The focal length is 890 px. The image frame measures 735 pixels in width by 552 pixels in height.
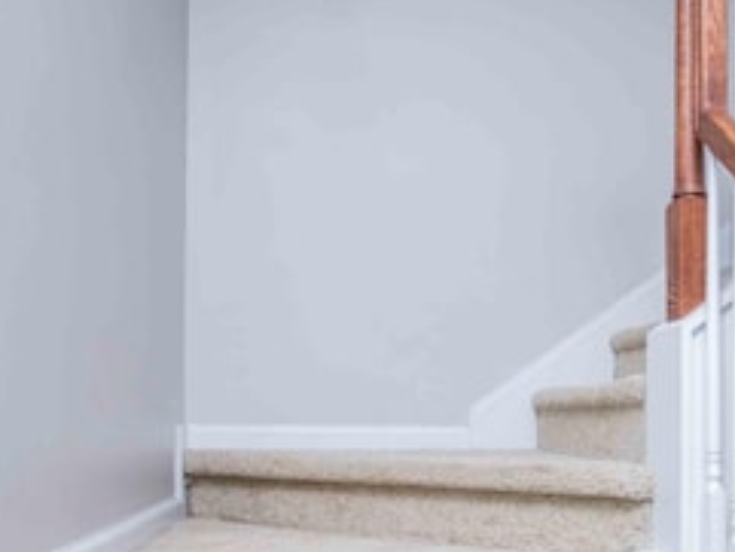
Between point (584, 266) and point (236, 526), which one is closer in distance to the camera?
point (236, 526)

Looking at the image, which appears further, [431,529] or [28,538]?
[431,529]

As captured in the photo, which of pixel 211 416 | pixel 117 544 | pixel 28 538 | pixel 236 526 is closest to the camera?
pixel 28 538

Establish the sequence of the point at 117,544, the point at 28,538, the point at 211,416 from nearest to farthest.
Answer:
1. the point at 28,538
2. the point at 117,544
3. the point at 211,416

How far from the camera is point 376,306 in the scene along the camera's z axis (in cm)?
257

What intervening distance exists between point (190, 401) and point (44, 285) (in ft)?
3.59

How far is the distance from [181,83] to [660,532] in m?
1.71

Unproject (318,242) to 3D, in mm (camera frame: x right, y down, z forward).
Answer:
(-113, -80, 2588)

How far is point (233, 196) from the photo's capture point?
259 cm

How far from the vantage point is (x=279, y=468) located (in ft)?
6.56

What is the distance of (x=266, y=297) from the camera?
2555 mm

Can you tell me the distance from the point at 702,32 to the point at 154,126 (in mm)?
1209

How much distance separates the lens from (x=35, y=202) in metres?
1.44

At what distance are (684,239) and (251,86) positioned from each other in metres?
1.39

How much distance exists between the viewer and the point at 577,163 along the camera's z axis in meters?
2.66

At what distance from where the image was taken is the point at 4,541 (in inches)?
48.6

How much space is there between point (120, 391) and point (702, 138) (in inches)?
46.9

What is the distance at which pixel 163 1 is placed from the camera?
91.6 inches

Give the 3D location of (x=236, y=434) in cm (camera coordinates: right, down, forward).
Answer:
(-33, 43, 249)

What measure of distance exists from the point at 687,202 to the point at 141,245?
114cm

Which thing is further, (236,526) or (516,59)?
(516,59)

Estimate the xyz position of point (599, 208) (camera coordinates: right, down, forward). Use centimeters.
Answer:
(70, -20, 265)

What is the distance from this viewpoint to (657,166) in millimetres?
2683
